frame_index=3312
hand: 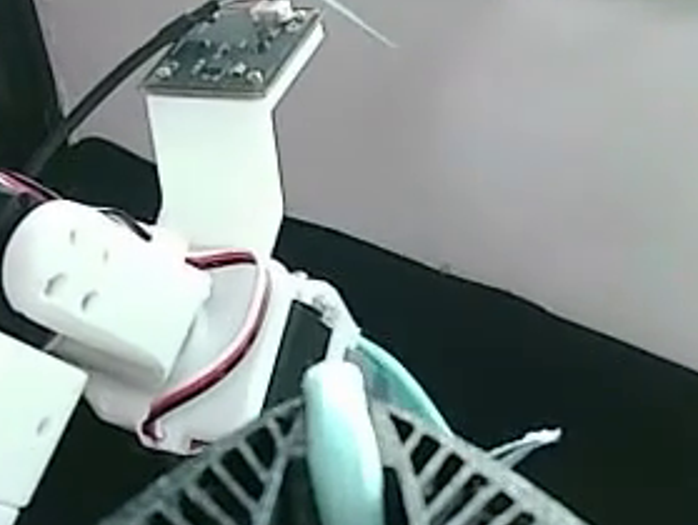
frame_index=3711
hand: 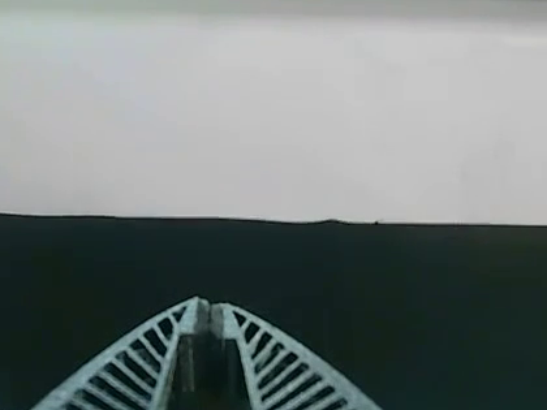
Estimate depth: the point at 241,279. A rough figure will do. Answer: The camera sees the point at 241,279 at a depth of 53 cm.
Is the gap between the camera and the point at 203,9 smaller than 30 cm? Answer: No
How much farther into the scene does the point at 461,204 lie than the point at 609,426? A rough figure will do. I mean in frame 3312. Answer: Along the optical axis, the point at 461,204 is offset behind the point at 609,426 by 10 cm.
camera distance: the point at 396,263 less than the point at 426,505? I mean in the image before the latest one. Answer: No
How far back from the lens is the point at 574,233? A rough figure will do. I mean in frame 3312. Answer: Seen from the camera, the point at 574,233 lies at a depth of 65 cm.
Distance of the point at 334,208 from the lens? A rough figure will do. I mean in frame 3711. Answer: The camera sees the point at 334,208 at a depth of 66 cm.
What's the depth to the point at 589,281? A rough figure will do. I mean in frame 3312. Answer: The picture puts the point at 589,281 at a depth of 67 cm.
